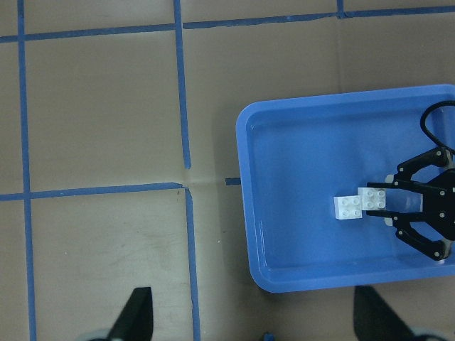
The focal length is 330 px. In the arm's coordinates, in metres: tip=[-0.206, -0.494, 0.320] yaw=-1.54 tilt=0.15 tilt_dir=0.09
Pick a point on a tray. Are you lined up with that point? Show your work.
Tray: pixel (246, 213)
Going straight down, the gripper lands at: (240, 219)
Gap right in the picture ≈ 0.007 m
Gap up in the picture ≈ 0.013 m
Picture right, in the arm's axes = (cos(yaw), sin(yaw)) = (cos(-1.54), sin(-1.54)) = (0.031, -1.000)
Picture up, in the arm's axes = (-sin(yaw), cos(yaw)) = (1.000, 0.031)
Move = gap right * picture right + gap up * picture up = 0.007 * (0.031, -1.000) + 0.013 * (1.000, 0.031) = (0.013, -0.007) m
New position = tip + move = (-0.206, -0.494) + (0.013, -0.007) = (-0.193, -0.501) m
Length of the move = sqrt(0.013^2 + (-0.007)^2) = 0.015 m
Lined up (within 0.02 m)? 0.015 < 0.02, so yes
